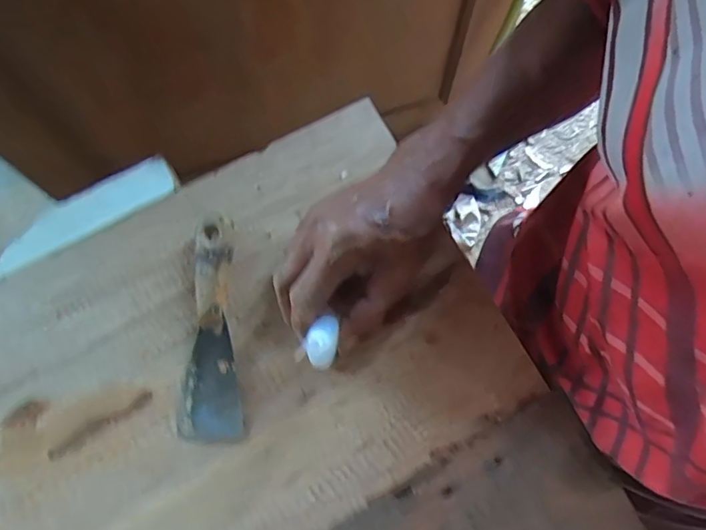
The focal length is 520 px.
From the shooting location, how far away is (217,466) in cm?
37.0

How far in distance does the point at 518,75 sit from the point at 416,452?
0.278 meters

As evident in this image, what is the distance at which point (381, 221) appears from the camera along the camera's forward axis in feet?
1.101

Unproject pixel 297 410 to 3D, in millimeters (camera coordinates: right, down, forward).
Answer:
(-40, 106, 384)

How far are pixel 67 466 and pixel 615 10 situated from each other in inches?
17.64

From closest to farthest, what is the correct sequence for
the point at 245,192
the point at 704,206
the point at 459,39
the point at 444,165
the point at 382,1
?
the point at 704,206
the point at 444,165
the point at 245,192
the point at 382,1
the point at 459,39

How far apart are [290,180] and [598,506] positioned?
33.1 centimetres

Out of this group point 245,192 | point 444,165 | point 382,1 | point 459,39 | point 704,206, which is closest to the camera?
point 704,206

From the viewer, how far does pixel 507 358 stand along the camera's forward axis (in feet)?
1.282

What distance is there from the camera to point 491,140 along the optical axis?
14.99 inches

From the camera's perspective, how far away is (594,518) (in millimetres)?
363

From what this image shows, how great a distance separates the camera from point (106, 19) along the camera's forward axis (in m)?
0.792

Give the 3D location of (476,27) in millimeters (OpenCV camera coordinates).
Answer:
(240, -463, 1021)

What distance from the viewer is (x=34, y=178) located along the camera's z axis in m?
1.015

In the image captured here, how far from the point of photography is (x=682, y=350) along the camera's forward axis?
11.04 inches

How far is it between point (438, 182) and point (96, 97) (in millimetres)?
790

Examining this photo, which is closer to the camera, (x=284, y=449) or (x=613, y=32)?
(x=613, y=32)

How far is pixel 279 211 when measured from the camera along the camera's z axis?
0.423 meters

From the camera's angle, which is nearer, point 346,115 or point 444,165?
point 444,165

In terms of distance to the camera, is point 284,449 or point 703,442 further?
point 284,449

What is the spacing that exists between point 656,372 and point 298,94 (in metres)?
0.909

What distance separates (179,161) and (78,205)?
2.548 feet

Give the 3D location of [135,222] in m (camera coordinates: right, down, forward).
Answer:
(-0.172, -0.034, 0.416)
